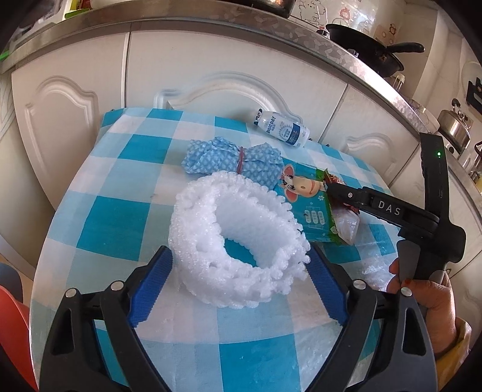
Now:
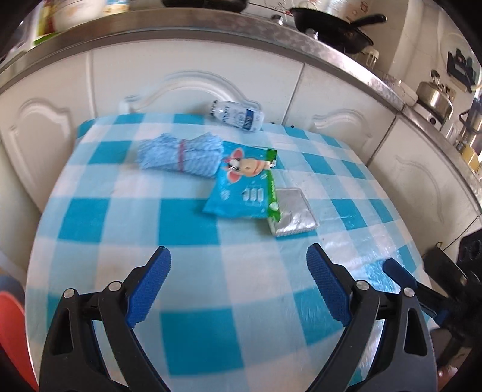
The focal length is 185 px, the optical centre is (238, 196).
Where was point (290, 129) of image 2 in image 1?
[326, 148]
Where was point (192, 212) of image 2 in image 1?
hidden
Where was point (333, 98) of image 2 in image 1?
[368, 122]
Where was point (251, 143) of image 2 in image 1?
[297, 160]
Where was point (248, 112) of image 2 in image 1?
[294, 126]
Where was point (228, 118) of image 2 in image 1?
[273, 129]
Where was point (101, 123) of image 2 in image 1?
[133, 114]
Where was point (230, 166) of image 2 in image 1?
[285, 183]
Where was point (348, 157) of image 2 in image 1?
[377, 181]
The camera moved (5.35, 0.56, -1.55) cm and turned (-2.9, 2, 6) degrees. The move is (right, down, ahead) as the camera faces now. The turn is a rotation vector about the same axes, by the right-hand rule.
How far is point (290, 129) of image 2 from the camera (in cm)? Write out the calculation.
Same point in image 1: (326, 148)
Lens distortion: too large to triangulate
Depth ≈ 37.8 cm
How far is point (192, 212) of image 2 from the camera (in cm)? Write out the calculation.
Same point in image 1: hidden, so can't triangulate
Depth ≈ 18.0 cm
